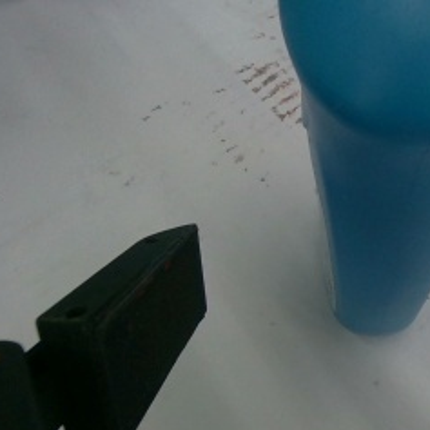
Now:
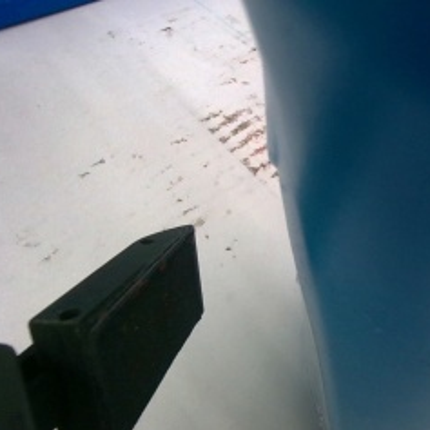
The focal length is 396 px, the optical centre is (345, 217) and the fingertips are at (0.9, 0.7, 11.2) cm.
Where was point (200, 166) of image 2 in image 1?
[238, 112]
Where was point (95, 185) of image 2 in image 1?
[155, 127]
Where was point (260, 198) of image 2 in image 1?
[286, 140]
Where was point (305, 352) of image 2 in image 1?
[321, 254]
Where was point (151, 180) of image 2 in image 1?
[199, 123]
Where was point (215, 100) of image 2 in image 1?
[247, 54]
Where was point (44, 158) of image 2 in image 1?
[113, 104]
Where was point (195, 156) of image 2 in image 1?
[233, 104]
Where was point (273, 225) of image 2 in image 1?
[297, 162]
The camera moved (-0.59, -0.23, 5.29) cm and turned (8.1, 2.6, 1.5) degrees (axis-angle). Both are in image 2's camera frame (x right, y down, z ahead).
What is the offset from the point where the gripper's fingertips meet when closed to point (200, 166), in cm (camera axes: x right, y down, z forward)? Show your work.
Same point in image 1: (238, 112)
Lens distortion: small
With the camera's turn undone = (238, 112) rotated by (-8.1, -2.6, -1.5) degrees = (220, 172)
Disparity in x = 220 − 200 = 20 px
Pixels from centre = 220 − 345 = -125 px
Depth = (focal length × move right − pixels from centre × move ahead) / disparity = (396 × (-0.59) − (-125) × 5.29) / 20 = (-233.64 − (-661.25)) / 20 = 427.61 / 20 = 21.4 cm
Right of the camera = (x − centre x) × depth / focal length = (200 − 345) × 21.4 / 396 = -7.8 cm
Down from the camera = (y − centre y) × depth / focal length = (166 − 217) × 21.4 / 396 = -2.8 cm
Offset = (right, down, depth) − fingertips = (-7.8, -2.8, 21.4) − (0.9, 0.7, 11.2) = (-8.7, -3.5, 10.2) cm
Between the fingers? no
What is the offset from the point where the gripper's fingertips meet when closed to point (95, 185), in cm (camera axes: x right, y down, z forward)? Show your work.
Same point in image 1: (155, 127)
Lens distortion: small
With the camera's turn undone = (155, 127) rotated by (-8.1, -2.6, -1.5) degrees = (135, 188)
Disparity in x = 135 − 95 = 40 px
Pixels from centre = 135 − 345 = -210 px
Depth = (focal length × move right − pixels from centre × move ahead) / disparity = (396 × (-0.59) − (-210) × 5.29) / 40 = (-233.64 − (-1110.9)) / 40 = 877.26 / 40 = 21.9 cm
Right of the camera ≈ -14.0 cm
Down from the camera ≈ -1.7 cm
Offset = (right, down, depth) − fingertips = (-14.0, -1.7, 21.9) − (0.9, 0.7, 11.2) = (-14.9, -2.4, 10.7) cm
Between the fingers? no
